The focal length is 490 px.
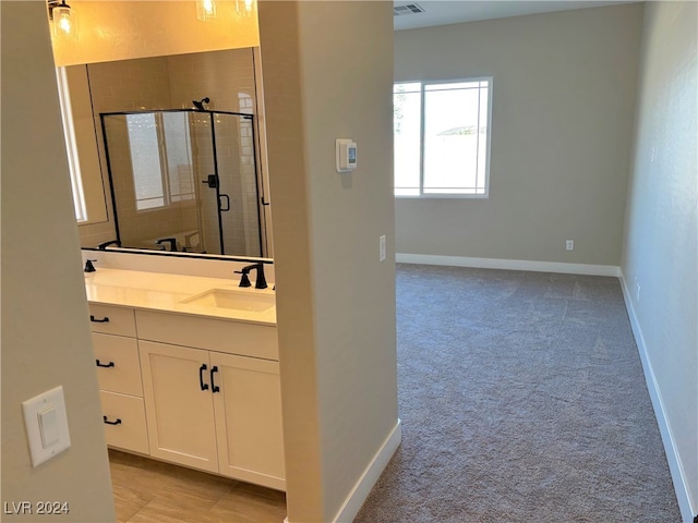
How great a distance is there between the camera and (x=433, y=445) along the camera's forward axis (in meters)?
2.52

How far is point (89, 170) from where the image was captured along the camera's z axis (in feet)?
9.73

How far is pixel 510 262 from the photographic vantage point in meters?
6.03

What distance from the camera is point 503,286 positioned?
533cm

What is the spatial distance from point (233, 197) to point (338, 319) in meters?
1.27

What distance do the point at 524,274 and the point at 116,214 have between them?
4.48 meters

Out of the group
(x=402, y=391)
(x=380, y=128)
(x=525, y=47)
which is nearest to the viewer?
(x=380, y=128)

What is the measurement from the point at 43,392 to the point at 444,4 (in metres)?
5.21

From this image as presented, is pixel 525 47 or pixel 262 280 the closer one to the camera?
pixel 262 280

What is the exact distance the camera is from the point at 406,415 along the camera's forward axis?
2801mm

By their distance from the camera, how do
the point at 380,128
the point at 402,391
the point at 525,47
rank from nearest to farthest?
1. the point at 380,128
2. the point at 402,391
3. the point at 525,47

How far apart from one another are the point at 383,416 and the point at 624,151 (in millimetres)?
4520

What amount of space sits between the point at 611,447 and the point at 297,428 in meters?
1.70

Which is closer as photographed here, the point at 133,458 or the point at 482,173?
the point at 133,458

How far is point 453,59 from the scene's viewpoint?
5801mm

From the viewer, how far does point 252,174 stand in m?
2.65

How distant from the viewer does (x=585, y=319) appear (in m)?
4.25

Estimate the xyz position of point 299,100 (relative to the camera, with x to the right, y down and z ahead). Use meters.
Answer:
(-0.14, -0.47, 1.44)

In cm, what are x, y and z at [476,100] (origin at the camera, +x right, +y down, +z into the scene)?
(150, -190, 586)

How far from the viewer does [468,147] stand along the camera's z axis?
6.04 metres

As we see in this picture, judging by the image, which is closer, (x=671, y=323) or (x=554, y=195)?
(x=671, y=323)

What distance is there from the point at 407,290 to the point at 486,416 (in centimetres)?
254

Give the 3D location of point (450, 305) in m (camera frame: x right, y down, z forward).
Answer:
(0.97, 0.42, 4.71)
